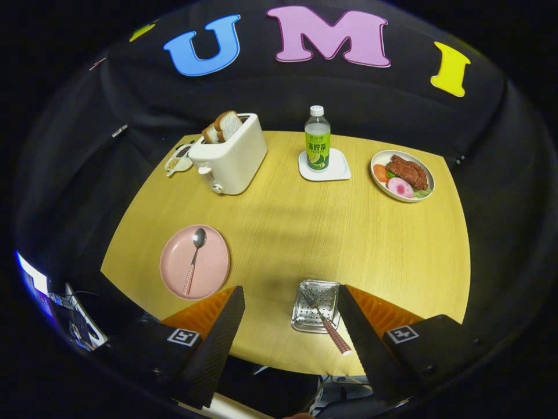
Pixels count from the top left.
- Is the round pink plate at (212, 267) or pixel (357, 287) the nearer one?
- Pixel (357, 287)
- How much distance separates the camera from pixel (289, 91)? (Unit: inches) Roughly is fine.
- 22 inches
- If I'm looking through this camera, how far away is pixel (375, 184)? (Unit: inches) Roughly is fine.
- 18 inches
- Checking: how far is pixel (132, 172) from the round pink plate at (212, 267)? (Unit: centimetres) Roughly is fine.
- 106 centimetres
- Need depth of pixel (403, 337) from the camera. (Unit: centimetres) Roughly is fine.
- 5 centimetres
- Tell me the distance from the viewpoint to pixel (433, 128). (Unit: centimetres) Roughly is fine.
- 49 centimetres
